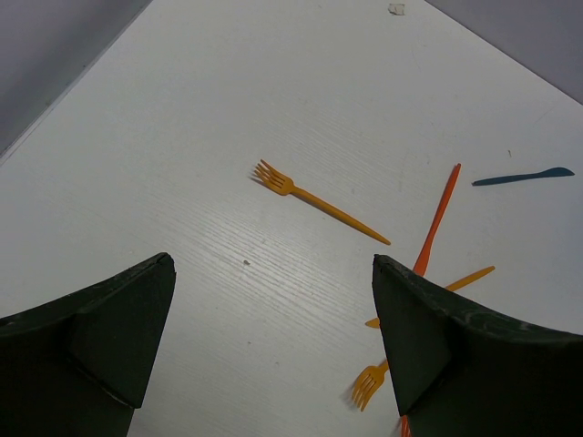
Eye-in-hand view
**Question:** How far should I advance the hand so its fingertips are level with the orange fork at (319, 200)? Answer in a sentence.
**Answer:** The approach-axis offset between the TCP and the orange fork at (319, 200) is 8 inches.

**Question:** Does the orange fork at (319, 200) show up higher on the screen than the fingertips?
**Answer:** Yes.

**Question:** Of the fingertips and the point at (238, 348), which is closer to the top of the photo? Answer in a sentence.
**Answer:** The fingertips are nearer the top of the photo than the point at (238, 348).

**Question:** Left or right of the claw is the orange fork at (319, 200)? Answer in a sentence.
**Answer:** To line up with the orange fork at (319, 200), the gripper must shift right.

